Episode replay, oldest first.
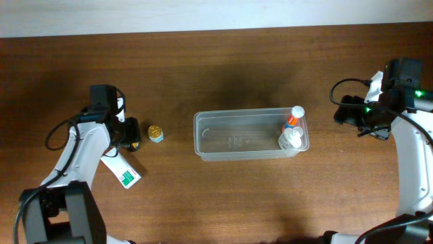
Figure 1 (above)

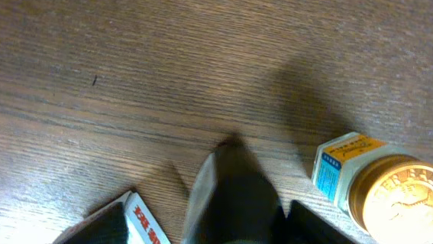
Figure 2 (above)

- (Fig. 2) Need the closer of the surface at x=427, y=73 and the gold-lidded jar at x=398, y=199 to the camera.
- the gold-lidded jar at x=398, y=199
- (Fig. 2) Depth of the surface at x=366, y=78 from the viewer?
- about 5.7 inches
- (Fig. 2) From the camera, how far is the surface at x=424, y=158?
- about 6.1 inches
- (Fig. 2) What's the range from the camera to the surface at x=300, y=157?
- about 6.0 inches
